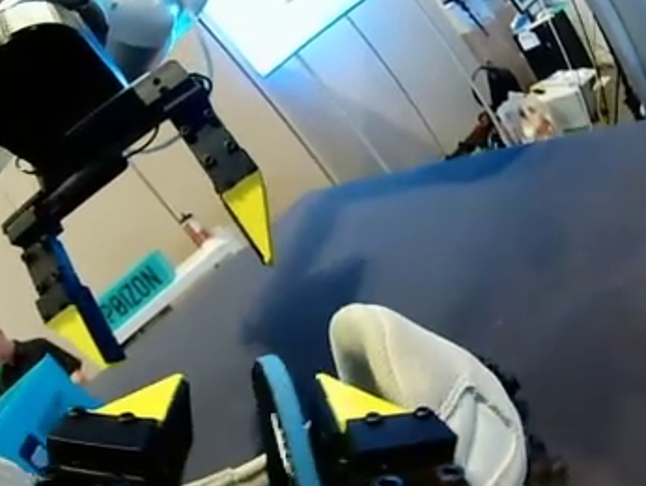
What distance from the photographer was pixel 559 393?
0.165 meters

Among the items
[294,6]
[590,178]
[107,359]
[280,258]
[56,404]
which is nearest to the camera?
[107,359]

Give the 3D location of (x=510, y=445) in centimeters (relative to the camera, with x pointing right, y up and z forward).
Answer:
(6.2, -6.3, 10.3)

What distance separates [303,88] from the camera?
7.249 ft

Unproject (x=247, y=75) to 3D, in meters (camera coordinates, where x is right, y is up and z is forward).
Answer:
(-0.405, 0.949, 2.068)

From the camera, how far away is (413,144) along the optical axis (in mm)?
2514

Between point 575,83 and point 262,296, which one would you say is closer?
point 262,296

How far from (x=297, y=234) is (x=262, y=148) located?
154.2 centimetres

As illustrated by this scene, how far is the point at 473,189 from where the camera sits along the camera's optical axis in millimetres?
415

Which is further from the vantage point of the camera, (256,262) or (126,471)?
(256,262)

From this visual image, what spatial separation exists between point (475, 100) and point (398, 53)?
0.681 m

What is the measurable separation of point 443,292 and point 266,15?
180.4 centimetres

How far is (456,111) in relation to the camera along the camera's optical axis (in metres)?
2.584

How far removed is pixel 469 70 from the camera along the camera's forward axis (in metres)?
2.549

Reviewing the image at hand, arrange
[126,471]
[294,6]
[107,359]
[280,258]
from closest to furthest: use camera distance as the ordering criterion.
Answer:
1. [126,471]
2. [107,359]
3. [280,258]
4. [294,6]

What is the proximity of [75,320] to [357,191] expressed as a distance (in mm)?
608

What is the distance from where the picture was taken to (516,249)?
286 millimetres

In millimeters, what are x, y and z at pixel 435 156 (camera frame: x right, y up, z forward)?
(784, 577, 2579)

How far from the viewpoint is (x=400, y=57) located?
2.403m

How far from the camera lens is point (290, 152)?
2.220 meters

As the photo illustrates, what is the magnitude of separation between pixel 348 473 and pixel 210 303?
69.9 centimetres

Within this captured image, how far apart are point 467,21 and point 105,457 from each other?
315.5 cm

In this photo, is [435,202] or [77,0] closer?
[77,0]
